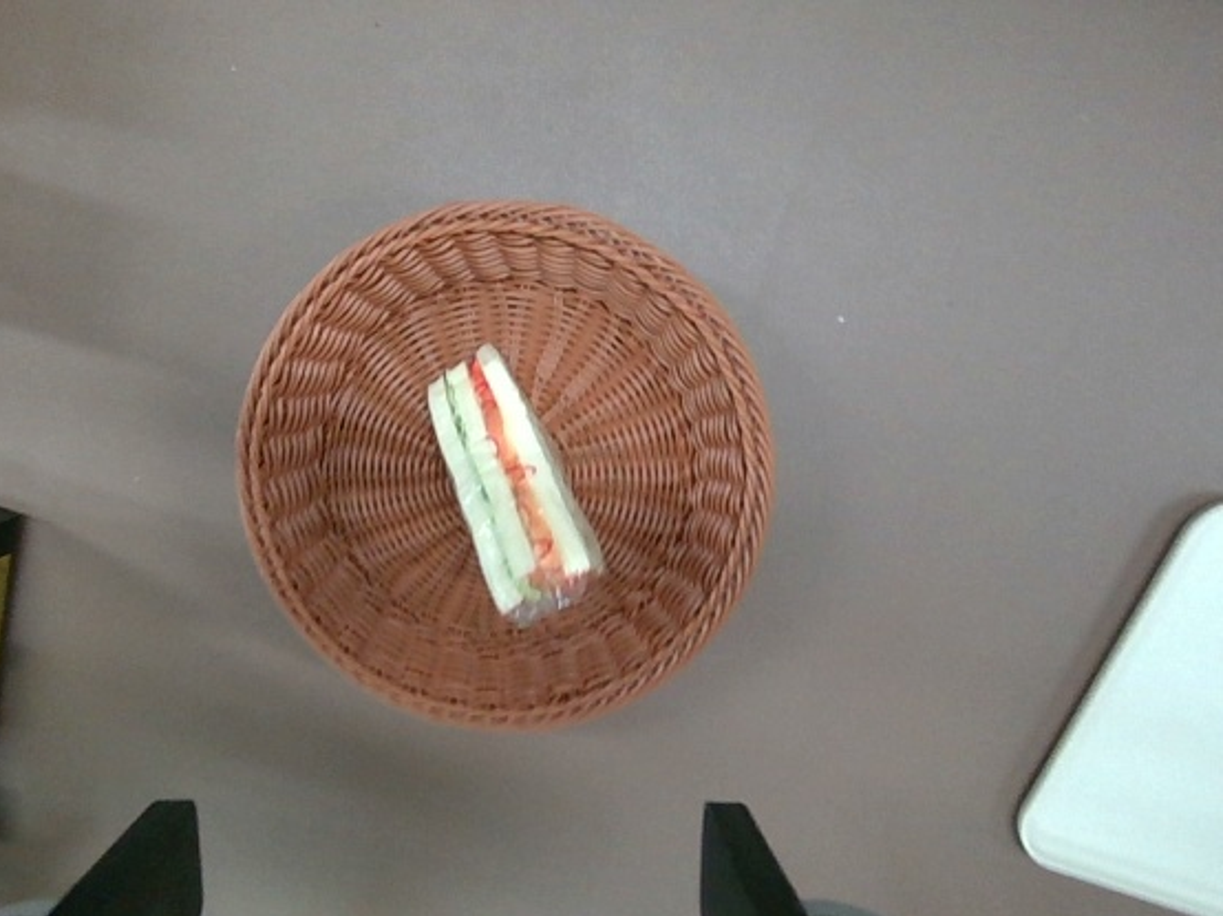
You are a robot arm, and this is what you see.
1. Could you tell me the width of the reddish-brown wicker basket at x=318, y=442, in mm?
292
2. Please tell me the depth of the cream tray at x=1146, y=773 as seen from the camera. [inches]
21.8
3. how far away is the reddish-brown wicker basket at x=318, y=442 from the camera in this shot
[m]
0.507
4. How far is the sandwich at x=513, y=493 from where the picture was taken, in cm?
42.4
